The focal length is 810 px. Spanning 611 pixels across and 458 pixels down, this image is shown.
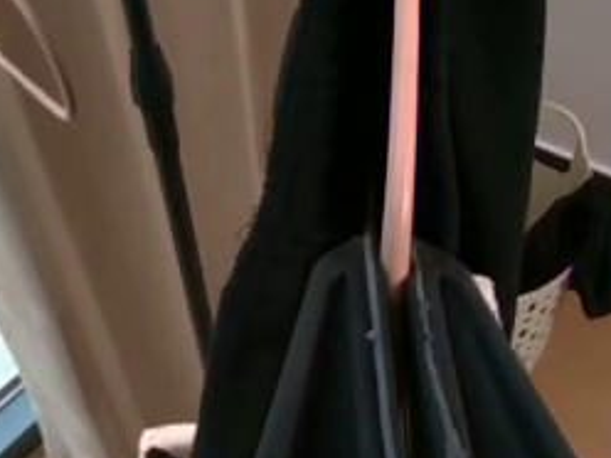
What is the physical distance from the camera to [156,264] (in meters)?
1.067

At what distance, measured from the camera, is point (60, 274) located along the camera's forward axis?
0.933m

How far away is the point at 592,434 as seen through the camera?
134.0cm

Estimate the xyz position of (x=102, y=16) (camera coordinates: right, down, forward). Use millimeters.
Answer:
(-200, -210, 823)

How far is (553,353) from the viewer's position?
147.7 centimetres

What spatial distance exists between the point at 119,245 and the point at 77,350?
0.464 feet

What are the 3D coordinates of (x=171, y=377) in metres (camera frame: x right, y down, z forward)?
(-0.204, 0.229, 1.223)

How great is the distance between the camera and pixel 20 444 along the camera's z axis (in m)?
1.293

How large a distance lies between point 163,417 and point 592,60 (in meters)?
1.081

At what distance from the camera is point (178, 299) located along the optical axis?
1120mm

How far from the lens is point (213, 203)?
43.94 inches

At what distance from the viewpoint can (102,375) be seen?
41.99 inches

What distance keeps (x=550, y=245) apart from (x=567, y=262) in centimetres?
4.0

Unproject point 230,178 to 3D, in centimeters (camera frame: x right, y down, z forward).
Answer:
(-10.1, -6.8, 111.3)

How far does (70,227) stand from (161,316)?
22.7 cm

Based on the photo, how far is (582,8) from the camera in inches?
61.80
